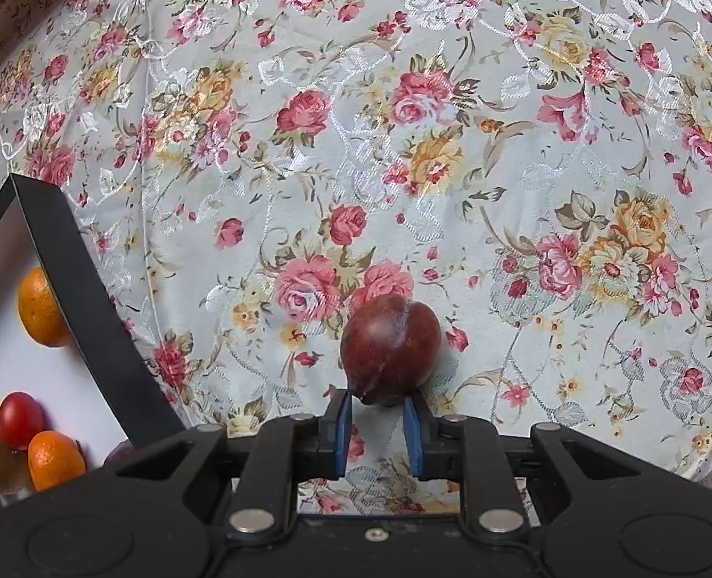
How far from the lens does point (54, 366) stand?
0.20 meters

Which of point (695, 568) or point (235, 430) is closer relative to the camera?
point (695, 568)

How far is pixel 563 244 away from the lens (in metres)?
0.15

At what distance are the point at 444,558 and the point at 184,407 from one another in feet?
0.53

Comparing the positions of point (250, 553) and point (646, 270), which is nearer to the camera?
point (250, 553)

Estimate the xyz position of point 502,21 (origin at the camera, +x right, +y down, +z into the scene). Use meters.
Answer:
(0.064, -0.122, 0.156)

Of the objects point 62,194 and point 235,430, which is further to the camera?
point 62,194

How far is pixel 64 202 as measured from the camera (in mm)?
196

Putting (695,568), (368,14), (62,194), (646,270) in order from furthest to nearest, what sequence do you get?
(62,194) → (368,14) → (646,270) → (695,568)

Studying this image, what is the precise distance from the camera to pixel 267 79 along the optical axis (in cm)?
17.7

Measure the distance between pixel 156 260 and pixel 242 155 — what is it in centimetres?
6.3

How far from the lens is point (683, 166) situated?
141 mm

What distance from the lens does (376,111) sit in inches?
6.60

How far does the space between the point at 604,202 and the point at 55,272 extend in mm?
242

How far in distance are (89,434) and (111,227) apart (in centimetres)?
11.6

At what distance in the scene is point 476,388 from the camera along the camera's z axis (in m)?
0.16

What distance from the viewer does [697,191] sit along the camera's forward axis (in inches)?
5.52

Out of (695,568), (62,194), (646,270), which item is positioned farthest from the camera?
(62,194)

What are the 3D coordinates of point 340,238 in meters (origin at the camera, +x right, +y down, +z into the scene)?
(-0.006, -0.020, 0.170)

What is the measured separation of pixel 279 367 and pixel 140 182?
0.12 m

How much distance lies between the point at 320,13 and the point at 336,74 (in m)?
0.04

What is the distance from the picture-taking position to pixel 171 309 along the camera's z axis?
0.18m

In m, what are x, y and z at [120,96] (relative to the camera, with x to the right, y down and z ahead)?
(-0.133, -0.107, 0.194)
